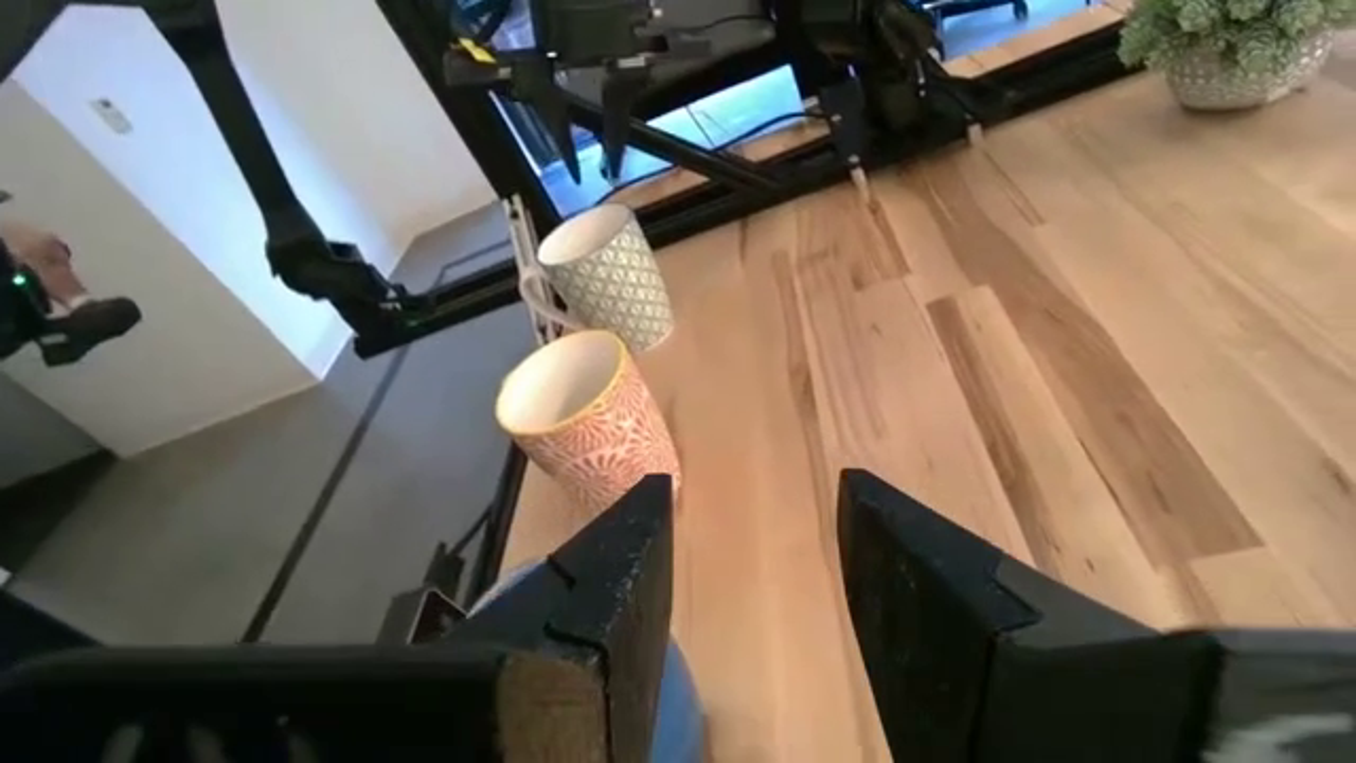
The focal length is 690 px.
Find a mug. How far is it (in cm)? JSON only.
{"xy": [596, 412], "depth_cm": 37.3}
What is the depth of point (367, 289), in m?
0.754
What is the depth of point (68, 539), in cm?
287.0
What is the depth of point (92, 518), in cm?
293.5
